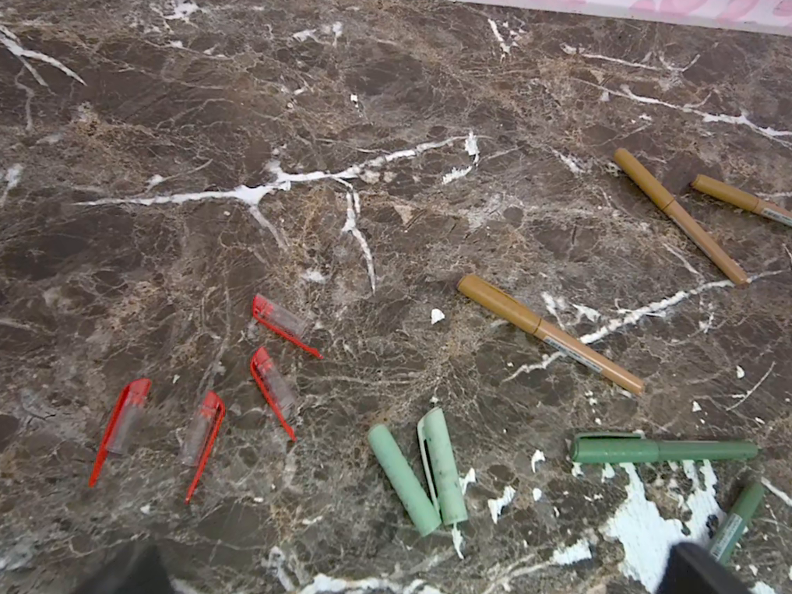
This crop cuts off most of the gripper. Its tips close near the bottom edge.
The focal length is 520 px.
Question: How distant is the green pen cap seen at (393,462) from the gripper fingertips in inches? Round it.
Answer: 8 inches

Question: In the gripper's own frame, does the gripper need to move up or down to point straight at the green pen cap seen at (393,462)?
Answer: down

